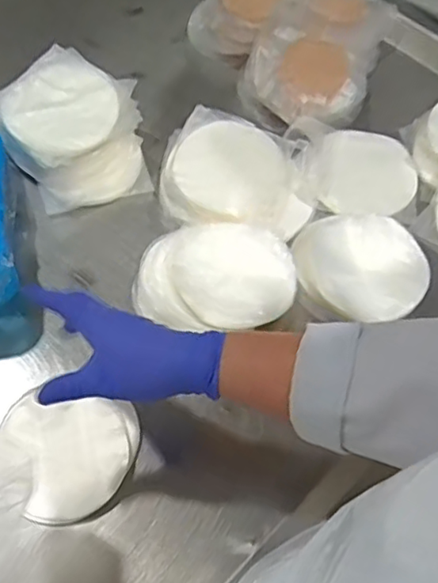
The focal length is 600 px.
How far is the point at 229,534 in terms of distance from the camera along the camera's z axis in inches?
21.69

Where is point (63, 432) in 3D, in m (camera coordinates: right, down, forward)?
(-0.148, 0.135, 0.543)

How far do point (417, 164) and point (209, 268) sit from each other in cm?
29.2

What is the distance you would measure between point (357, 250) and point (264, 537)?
1.038 feet

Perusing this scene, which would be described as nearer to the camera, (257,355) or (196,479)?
(257,355)

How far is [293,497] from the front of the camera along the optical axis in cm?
56.8

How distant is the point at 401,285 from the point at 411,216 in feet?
0.353

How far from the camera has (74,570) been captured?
1.672ft

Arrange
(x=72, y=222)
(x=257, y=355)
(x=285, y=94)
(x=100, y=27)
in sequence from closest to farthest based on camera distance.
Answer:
(x=257, y=355) < (x=72, y=222) < (x=285, y=94) < (x=100, y=27)

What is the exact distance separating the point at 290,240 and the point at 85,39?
39.5cm

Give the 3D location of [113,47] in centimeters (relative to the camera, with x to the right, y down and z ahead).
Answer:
(-14.2, -31.2, 82.3)

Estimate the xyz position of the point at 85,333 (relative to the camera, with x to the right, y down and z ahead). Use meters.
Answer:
(-0.105, 0.034, 0.458)

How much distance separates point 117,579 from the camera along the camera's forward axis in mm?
518

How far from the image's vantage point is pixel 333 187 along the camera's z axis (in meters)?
0.728

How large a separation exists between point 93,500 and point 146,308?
20.5 cm

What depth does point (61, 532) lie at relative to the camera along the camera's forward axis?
513 mm

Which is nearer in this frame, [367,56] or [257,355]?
[257,355]

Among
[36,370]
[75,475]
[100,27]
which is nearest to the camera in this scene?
[75,475]

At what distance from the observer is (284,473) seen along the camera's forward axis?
57.2 centimetres

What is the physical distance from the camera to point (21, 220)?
665 mm

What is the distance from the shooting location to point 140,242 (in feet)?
2.250

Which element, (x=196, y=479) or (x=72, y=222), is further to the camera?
(x=72, y=222)

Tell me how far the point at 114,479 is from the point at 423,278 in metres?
0.373
